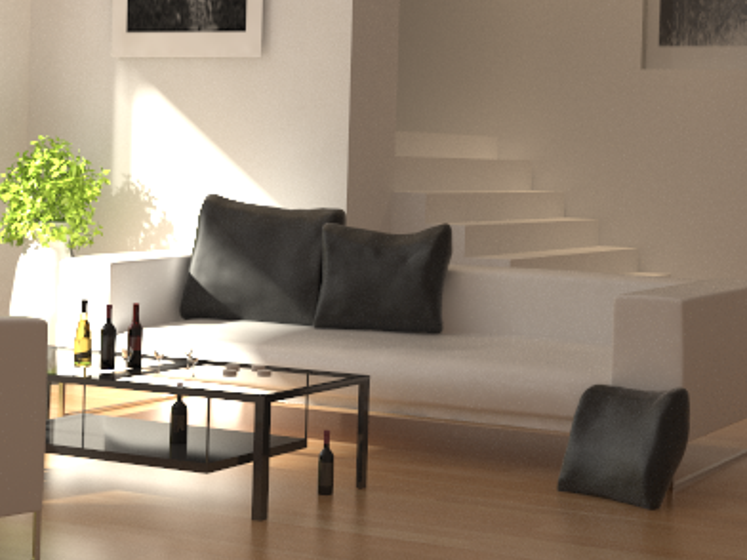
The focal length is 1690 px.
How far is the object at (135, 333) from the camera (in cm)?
640.3
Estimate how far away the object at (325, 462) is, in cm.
623.9
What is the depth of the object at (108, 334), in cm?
634.1
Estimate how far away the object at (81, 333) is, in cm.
638.4
